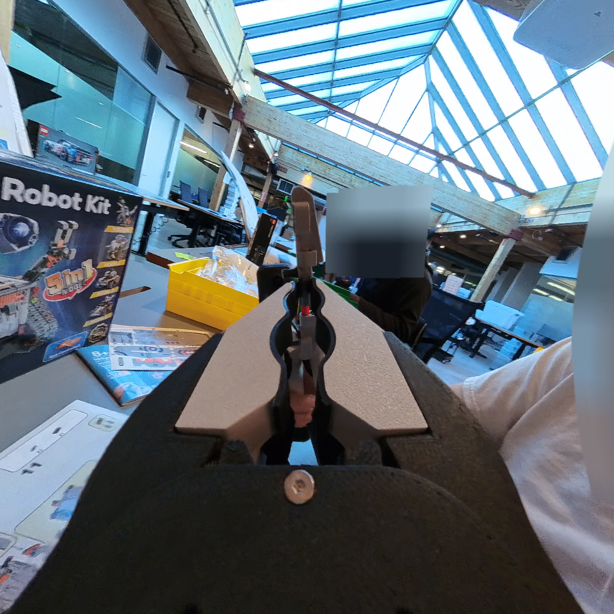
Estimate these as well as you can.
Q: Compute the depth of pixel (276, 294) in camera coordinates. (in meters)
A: 0.12
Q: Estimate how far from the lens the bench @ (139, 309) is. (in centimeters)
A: 52
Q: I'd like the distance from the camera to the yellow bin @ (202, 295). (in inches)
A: 21
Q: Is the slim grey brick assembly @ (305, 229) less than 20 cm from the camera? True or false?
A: True.
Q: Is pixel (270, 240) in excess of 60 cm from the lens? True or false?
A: True.
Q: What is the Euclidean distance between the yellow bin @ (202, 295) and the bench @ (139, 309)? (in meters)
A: 0.13
